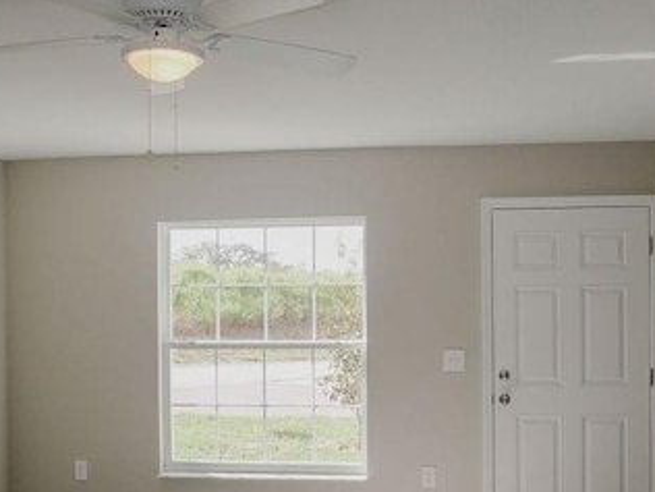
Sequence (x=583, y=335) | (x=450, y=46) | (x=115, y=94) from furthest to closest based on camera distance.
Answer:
(x=583, y=335)
(x=115, y=94)
(x=450, y=46)

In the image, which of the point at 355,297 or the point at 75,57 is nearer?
the point at 75,57

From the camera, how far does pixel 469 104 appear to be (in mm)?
4544

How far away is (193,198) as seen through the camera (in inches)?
233

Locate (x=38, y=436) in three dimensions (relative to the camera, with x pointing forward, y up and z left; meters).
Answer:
(5.99, -1.18, 1.79)

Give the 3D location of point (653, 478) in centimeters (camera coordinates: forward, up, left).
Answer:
(524, -130, -184)

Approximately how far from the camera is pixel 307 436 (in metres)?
5.74

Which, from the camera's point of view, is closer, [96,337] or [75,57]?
[75,57]

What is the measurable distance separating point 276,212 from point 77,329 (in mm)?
1433

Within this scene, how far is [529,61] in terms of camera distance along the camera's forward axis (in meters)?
3.79

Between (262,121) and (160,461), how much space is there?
7.29 ft

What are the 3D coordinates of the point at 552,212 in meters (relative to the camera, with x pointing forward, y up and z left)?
(5.46, 0.19, -1.28)

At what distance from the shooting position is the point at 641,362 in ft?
17.4

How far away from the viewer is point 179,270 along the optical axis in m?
6.03

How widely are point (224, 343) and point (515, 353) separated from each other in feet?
5.74

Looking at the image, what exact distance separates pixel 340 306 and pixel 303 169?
838mm

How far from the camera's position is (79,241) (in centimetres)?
602

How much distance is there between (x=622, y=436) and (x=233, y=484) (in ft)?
7.54

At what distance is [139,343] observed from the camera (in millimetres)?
5906

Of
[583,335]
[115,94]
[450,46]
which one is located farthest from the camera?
[583,335]

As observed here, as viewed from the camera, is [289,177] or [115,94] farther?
[289,177]

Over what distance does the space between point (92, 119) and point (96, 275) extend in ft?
4.51

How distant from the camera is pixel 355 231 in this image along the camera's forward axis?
5.77 m
